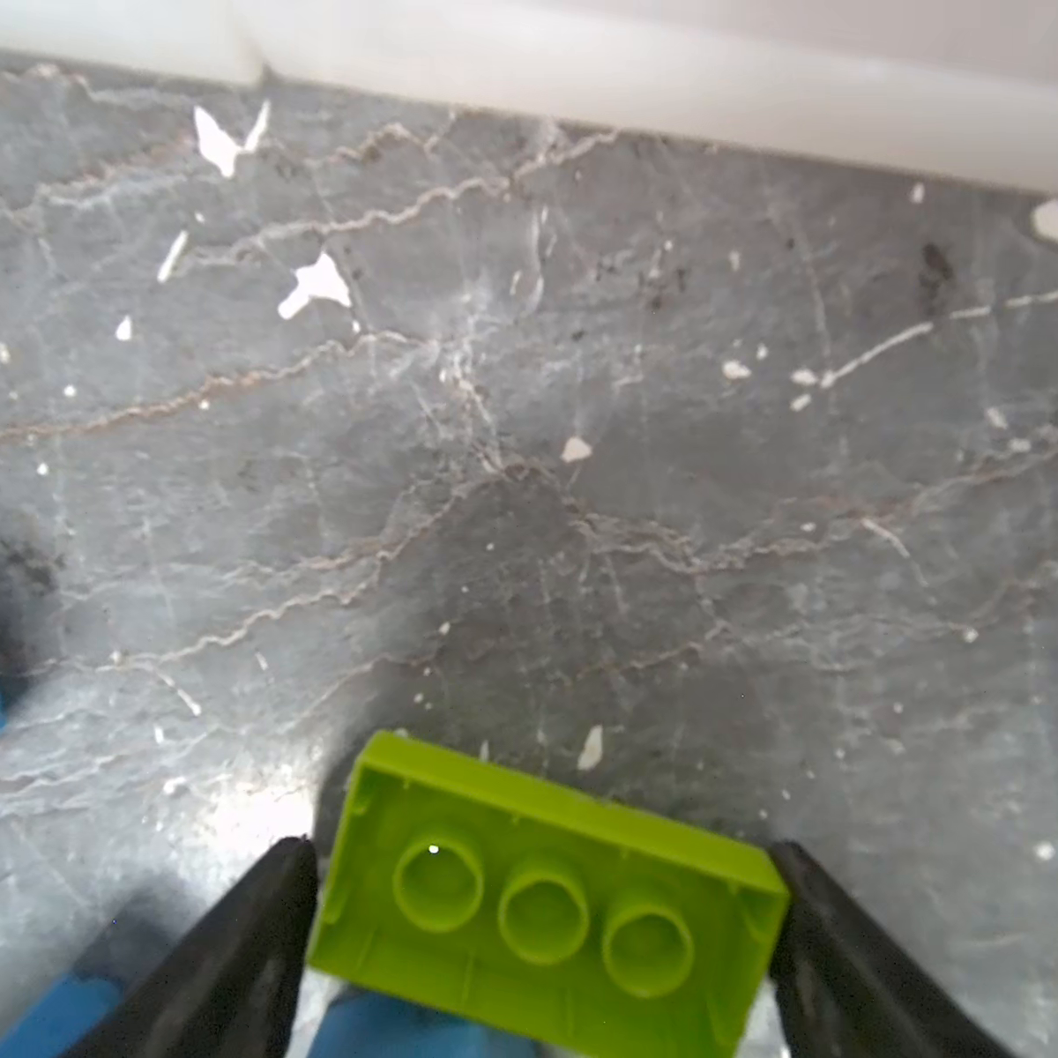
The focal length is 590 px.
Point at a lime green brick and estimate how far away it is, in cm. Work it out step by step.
Pixel: (520, 905)
Endpoints: (335, 847), (762, 977)
Size in pixels = √((762 - 335)² + (977 - 847)²) = 446 px
Actual size ≈ 6.3 cm
Distance from the camera = focal length · actual size / size in pixels = 590 · 6.3 / 446 = 8.3 cm
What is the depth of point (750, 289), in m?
0.089
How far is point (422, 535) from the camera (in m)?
0.094
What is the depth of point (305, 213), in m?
0.090
